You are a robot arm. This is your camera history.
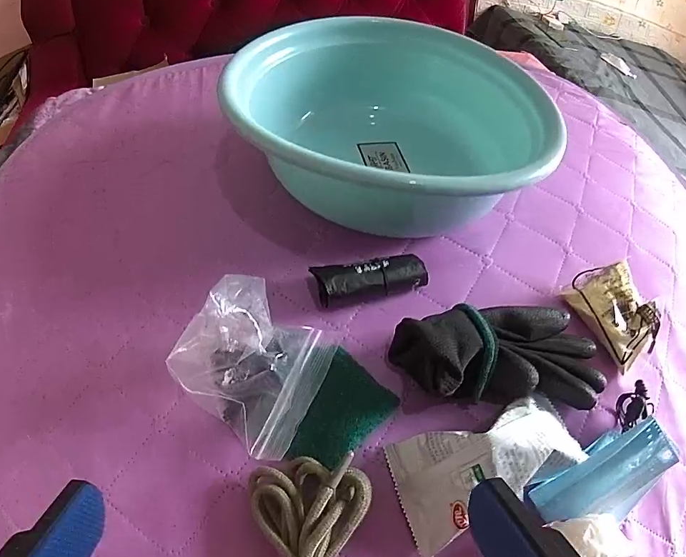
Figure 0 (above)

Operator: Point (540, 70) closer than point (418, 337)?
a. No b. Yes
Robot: a
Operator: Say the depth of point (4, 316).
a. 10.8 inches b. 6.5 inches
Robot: a
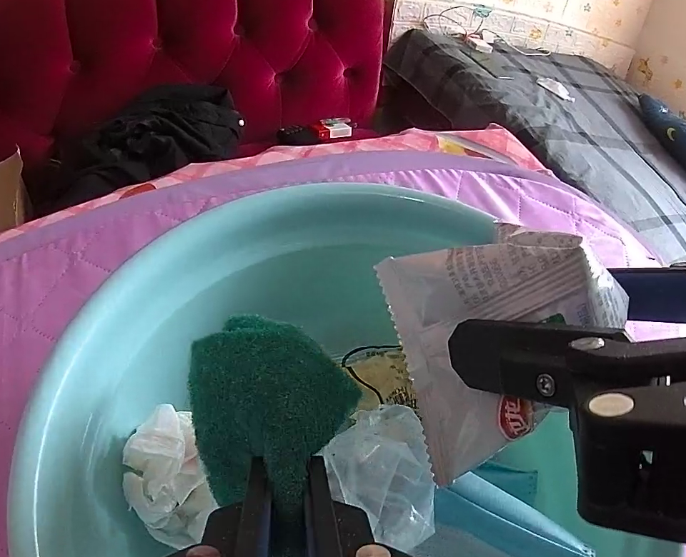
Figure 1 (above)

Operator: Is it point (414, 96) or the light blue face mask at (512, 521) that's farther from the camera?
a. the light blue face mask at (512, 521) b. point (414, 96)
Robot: b
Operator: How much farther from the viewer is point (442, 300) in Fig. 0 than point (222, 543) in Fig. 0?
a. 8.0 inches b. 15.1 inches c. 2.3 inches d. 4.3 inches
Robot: d
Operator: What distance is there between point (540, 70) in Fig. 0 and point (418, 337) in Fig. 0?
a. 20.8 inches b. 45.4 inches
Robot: a
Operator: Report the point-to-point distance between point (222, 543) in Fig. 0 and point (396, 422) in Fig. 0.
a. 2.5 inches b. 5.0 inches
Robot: b
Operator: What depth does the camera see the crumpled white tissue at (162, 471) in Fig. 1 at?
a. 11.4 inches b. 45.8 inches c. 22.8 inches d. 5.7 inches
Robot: d
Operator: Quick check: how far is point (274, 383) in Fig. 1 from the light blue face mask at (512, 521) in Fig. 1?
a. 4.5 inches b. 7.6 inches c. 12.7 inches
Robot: a
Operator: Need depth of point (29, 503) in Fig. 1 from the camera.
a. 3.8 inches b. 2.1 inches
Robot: a
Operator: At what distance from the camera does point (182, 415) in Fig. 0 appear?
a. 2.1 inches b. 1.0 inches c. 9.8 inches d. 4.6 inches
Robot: c
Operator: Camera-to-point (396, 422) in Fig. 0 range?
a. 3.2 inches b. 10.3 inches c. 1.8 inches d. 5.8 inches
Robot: b
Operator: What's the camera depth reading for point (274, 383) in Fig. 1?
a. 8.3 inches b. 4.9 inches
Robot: b
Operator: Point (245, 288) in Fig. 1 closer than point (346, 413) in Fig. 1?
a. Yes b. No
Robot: b
